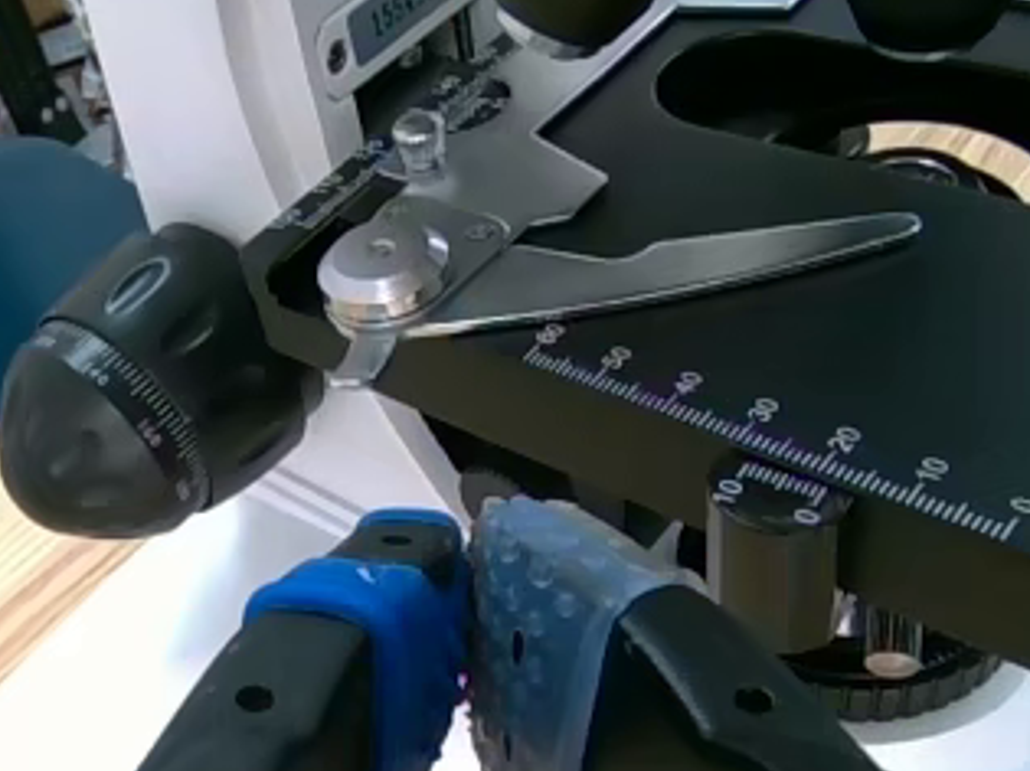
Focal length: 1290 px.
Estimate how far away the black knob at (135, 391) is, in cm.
24.4
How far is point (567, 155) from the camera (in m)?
0.18
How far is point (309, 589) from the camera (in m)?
0.11
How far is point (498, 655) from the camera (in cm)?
12.6
